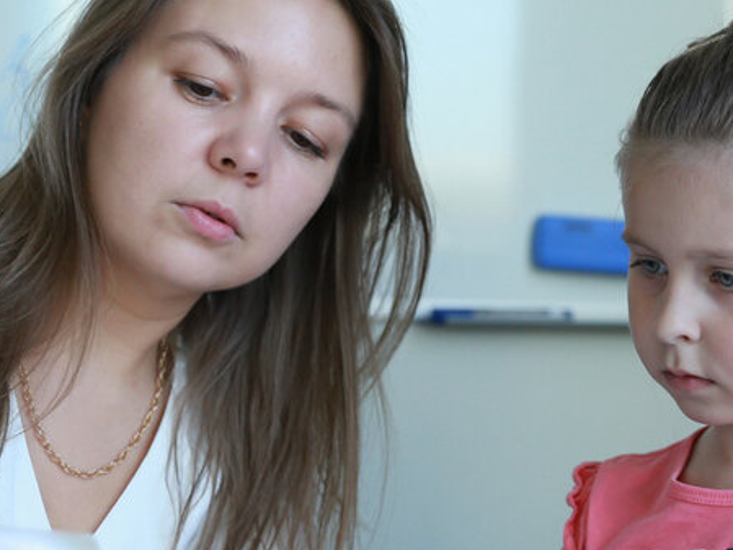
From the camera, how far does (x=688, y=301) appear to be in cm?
107

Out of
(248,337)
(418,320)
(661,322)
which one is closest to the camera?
(661,322)

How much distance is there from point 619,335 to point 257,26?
89 cm

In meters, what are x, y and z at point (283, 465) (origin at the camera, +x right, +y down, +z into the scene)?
(-0.07, 0.15, 1.28)

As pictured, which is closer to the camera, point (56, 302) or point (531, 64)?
point (56, 302)

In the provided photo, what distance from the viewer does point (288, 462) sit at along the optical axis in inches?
50.4

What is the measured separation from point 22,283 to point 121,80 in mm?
164

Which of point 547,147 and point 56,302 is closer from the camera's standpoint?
point 56,302

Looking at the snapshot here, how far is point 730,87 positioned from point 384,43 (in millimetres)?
280

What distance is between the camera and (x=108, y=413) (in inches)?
49.5

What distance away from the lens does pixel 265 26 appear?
1.18 meters

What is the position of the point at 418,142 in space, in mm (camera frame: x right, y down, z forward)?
(63, -156, 1930)

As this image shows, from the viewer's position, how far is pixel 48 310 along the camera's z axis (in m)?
1.23

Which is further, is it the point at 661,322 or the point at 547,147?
the point at 547,147

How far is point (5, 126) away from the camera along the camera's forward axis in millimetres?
1825

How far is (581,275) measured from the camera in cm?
193

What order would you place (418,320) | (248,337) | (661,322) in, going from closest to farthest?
(661,322), (248,337), (418,320)

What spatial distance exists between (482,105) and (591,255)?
22 centimetres

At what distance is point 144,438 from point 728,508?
45cm

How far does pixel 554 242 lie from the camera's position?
1.92 metres

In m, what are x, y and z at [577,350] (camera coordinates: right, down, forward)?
(0.26, 0.09, 1.94)

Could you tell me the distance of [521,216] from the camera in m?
1.92

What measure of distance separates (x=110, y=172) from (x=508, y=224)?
82cm
